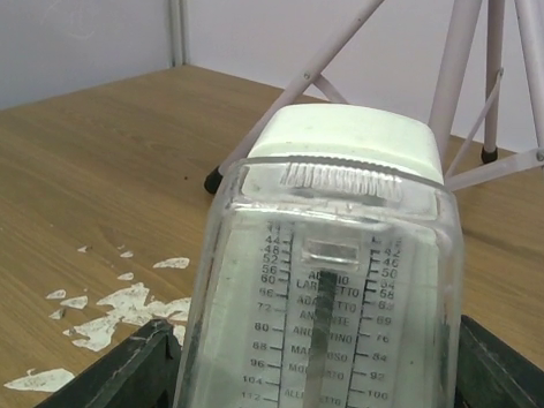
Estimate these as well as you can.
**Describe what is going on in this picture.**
A white metronome with a clear front cover stands upright close to the camera, with dark gripper fingers on either side of it. Behind it is a brown wood-look surface with pale, irregular flakes scattered on the left. Light-coloured metal legs with black feet stand in the background near a pale wall.

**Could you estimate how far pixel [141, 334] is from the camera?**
The distance from the camera to pixel [141, 334] comes out to 8.7 cm.

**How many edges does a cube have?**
Twelve edges

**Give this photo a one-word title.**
Metronome

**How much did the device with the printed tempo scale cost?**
I can't tell its price from the photo.

